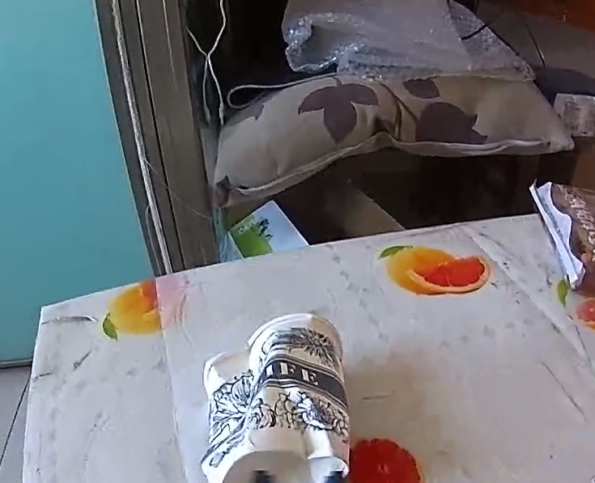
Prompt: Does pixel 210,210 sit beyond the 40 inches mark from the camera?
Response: No.

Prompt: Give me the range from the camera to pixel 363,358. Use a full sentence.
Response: The depth of pixel 363,358 is 9.9 inches.

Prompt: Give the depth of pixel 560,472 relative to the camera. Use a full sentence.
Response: Looking through the camera, pixel 560,472 is about 7.3 inches away.

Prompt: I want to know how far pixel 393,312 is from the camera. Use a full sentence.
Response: Pixel 393,312 sits 11.2 inches from the camera.

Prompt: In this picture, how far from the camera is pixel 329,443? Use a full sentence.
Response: Seen from the camera, pixel 329,443 lies at a depth of 6.2 inches.

